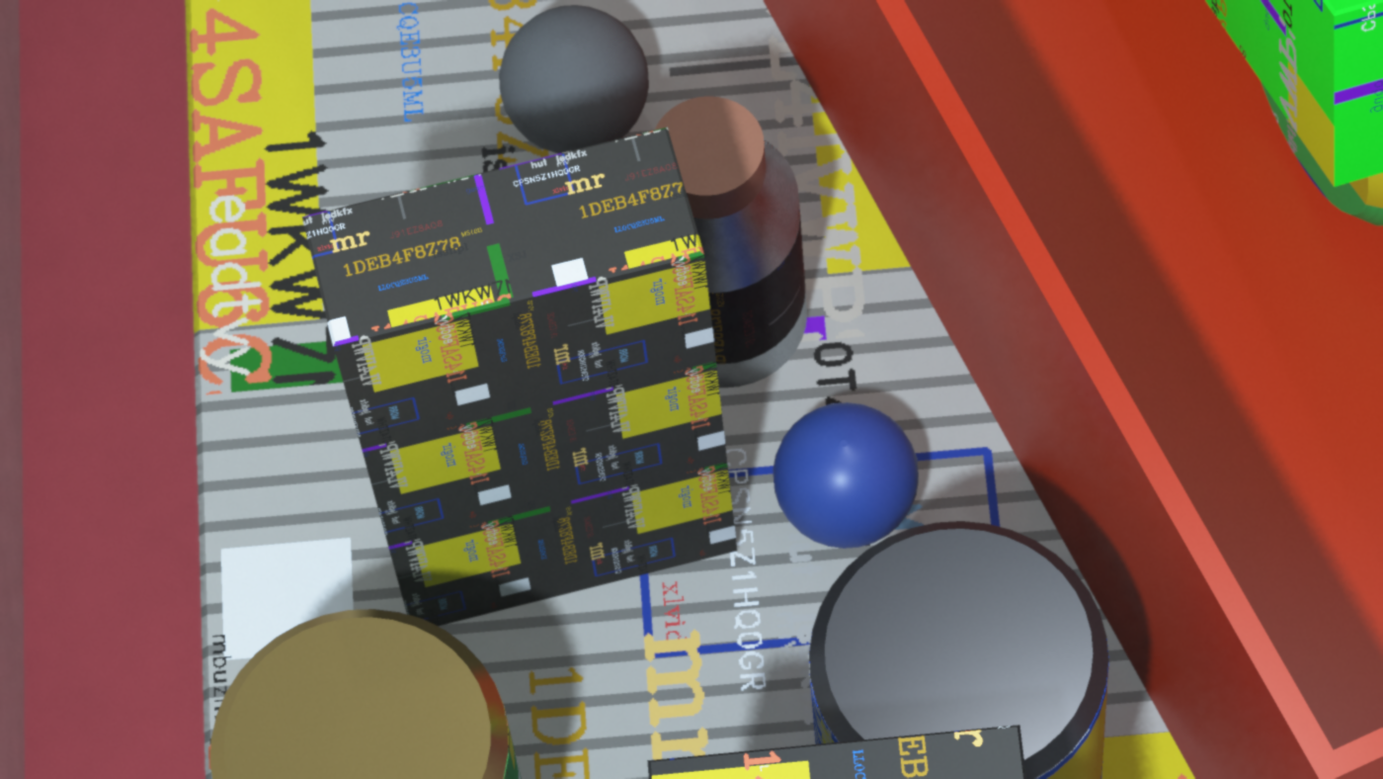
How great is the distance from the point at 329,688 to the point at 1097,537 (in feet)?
0.71

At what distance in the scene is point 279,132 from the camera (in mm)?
1346

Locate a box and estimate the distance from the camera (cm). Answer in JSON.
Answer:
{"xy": [531, 376], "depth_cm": 115.7}

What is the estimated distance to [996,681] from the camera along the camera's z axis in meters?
1.14

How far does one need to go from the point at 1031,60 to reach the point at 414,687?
30.6 cm

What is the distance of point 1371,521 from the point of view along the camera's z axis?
1.27m

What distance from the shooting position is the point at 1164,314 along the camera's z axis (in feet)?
4.27

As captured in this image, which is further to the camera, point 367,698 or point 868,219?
point 868,219

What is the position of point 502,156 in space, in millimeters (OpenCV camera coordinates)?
(-55, -67, 1339)

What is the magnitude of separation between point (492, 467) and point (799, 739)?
0.12 m

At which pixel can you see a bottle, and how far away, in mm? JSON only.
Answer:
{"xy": [743, 235], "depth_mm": 1236}

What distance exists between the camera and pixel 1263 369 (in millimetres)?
1292

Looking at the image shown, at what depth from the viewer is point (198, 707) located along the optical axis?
89.27 inches

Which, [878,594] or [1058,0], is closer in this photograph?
[878,594]

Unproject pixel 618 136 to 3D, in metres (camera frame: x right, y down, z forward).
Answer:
(-0.021, -0.072, 1.319)

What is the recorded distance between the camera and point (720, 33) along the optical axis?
1353mm

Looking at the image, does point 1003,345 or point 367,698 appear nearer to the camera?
point 367,698

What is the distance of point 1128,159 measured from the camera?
132.4cm

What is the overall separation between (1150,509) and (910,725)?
8.5 cm
